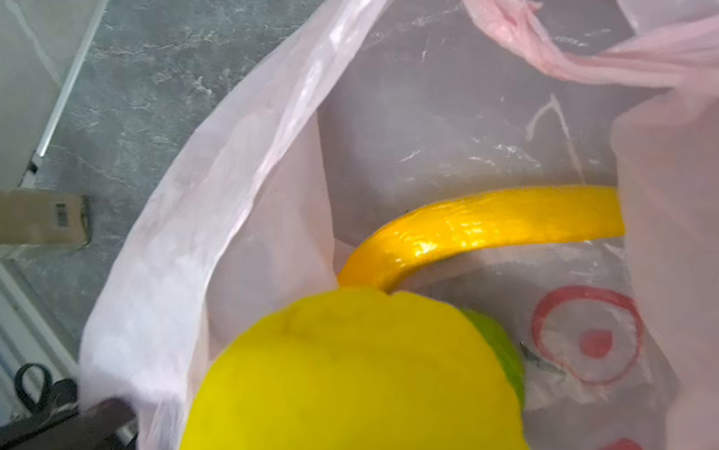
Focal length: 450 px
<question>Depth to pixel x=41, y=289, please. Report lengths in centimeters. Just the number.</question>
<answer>40.5</answer>
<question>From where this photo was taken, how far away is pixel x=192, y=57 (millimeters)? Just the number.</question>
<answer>342</answer>
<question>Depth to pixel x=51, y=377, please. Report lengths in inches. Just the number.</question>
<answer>15.4</answer>
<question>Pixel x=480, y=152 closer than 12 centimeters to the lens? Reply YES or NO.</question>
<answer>NO</answer>
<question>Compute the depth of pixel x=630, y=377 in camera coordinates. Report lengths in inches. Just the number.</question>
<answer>8.6</answer>
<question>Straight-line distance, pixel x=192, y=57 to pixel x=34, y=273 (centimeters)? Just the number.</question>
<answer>23.5</answer>
